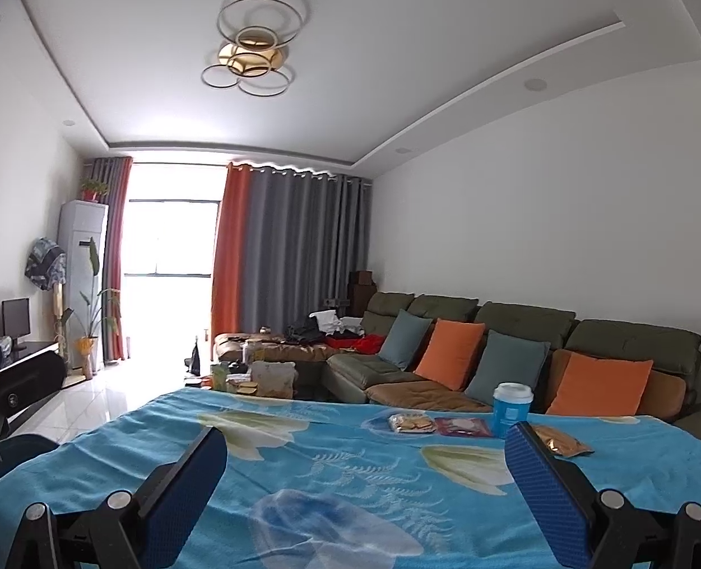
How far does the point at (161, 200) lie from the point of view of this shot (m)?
3.697 metres
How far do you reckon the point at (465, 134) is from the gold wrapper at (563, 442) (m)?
3.049 metres
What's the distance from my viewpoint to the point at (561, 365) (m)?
1.379 metres
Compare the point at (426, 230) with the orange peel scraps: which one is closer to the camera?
no orange peel scraps in view
